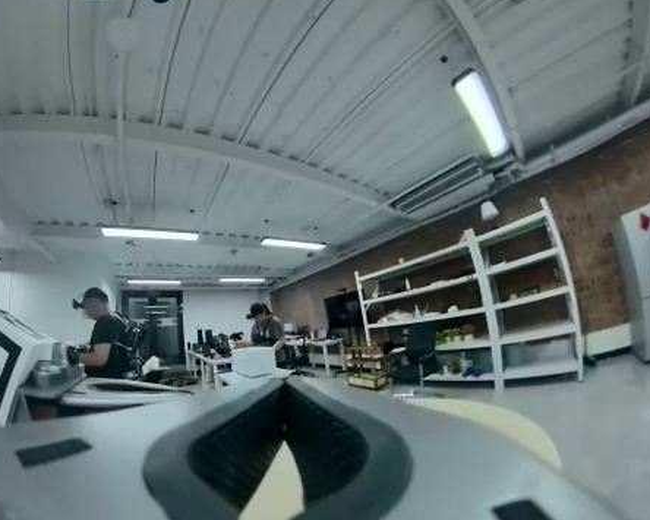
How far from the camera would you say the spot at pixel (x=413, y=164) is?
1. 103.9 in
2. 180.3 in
1.
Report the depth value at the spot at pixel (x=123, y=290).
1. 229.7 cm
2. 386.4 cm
2.
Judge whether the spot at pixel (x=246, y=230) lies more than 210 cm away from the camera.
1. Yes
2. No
1.
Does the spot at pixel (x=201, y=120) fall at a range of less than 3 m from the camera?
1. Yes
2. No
1.
